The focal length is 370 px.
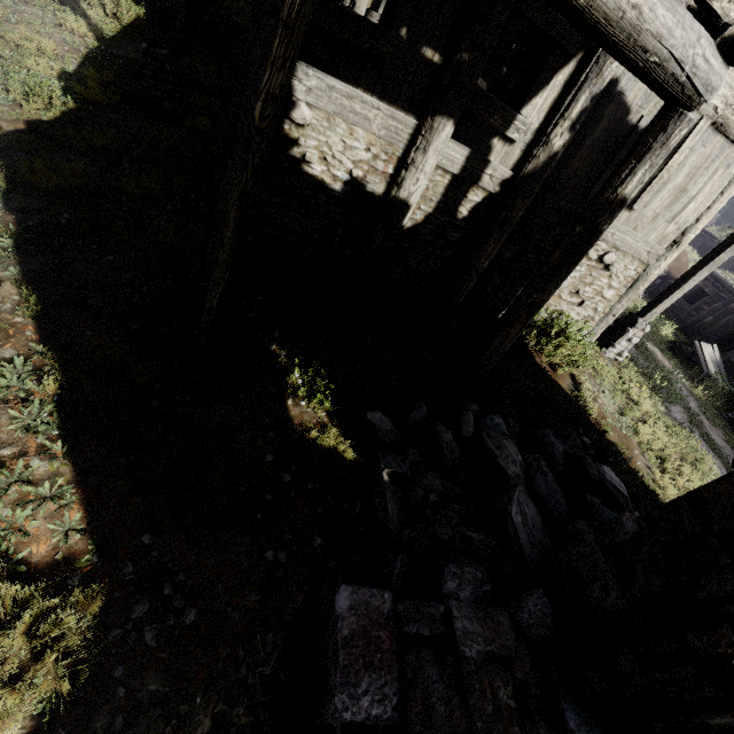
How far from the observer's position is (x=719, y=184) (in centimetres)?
766

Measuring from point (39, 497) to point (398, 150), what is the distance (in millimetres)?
6406

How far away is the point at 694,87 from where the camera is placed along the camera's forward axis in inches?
162

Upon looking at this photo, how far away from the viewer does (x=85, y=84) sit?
29.0ft

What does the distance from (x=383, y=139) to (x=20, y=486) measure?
628 cm

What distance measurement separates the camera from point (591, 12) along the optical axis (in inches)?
136

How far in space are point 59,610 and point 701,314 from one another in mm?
24297

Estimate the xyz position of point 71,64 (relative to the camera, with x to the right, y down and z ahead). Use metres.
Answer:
(-7.39, -7.56, 9.18)

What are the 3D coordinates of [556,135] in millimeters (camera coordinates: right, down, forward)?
(3121, -3800, 6035)

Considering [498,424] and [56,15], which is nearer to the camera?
[498,424]

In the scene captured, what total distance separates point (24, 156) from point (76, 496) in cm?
674

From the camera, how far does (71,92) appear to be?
27.7ft

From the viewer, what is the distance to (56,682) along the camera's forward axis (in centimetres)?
264

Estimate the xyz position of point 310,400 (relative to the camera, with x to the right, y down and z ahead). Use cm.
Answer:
(-81, 48, 522)

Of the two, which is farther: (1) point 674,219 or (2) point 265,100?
(1) point 674,219

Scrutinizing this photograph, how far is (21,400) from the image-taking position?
3.99 meters

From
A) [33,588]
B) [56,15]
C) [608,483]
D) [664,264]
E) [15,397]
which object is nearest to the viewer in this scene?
[33,588]

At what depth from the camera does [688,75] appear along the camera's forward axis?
3.97 metres

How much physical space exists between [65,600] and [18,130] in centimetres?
865

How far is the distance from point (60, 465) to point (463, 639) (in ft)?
13.9

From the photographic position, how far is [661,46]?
146 inches

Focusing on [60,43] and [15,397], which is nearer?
[15,397]

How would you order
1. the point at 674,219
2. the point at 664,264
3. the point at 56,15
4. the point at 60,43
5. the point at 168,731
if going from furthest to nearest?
the point at 56,15 → the point at 60,43 → the point at 664,264 → the point at 674,219 → the point at 168,731
